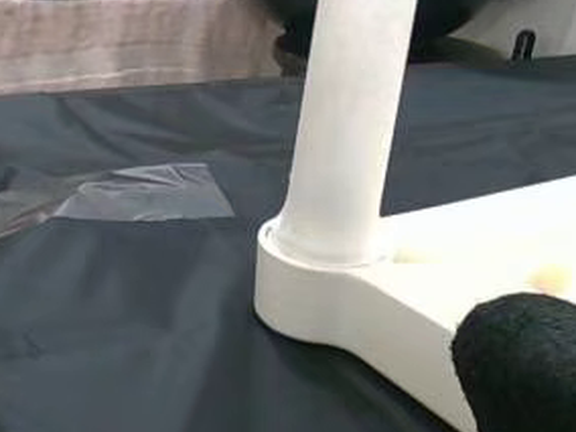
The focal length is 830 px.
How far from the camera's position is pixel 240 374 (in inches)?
12.28

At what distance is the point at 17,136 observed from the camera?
21.05 inches

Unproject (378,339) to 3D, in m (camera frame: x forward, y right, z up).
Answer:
(0.322, 0.034, -0.048)

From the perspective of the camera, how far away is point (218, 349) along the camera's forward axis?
0.325 meters

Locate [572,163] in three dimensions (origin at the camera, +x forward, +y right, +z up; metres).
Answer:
(0.596, 0.187, 0.032)

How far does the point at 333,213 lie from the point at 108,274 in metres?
0.108

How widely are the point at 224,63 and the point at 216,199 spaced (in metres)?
0.859

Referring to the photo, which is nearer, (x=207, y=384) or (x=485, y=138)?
(x=207, y=384)

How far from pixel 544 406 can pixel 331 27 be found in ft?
0.806

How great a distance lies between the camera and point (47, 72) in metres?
1.153

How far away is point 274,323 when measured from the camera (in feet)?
1.131

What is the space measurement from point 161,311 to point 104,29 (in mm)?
900

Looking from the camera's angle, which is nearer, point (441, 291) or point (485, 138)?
point (441, 291)

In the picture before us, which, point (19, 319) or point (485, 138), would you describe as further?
point (485, 138)

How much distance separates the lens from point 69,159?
505 mm

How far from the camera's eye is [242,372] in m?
0.314

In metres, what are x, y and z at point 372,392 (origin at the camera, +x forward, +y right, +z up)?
(0.312, 0.031, -0.066)

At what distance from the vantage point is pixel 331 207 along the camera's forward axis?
13.20 inches

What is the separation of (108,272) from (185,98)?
0.962 ft

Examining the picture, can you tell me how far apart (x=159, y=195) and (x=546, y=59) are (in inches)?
21.90

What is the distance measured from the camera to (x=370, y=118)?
0.324 m
